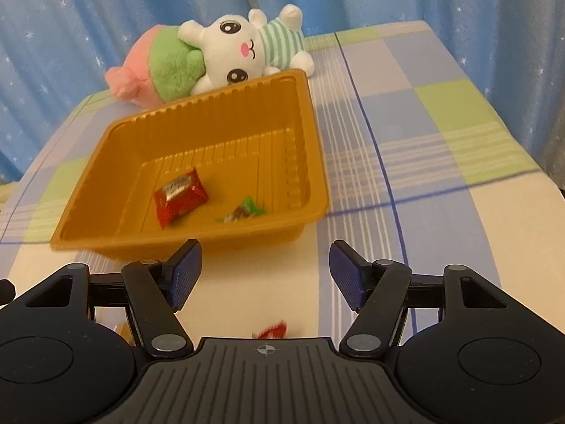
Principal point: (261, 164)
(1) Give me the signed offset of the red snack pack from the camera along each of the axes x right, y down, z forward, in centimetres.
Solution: (-8.8, 3.3, 33.5)
